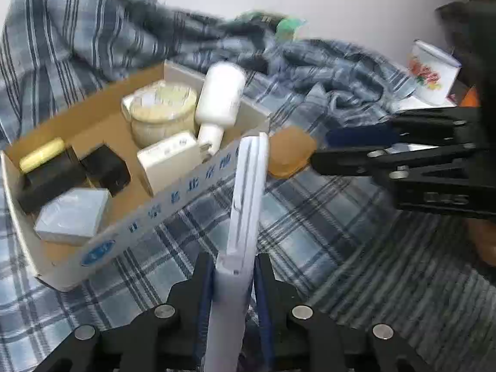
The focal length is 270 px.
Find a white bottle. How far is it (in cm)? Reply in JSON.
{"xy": [225, 81], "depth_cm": 22.9}
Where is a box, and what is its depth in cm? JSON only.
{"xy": [95, 120], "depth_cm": 28.5}
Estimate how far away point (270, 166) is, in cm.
24.1
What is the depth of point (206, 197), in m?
0.230
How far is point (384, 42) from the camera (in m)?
1.028
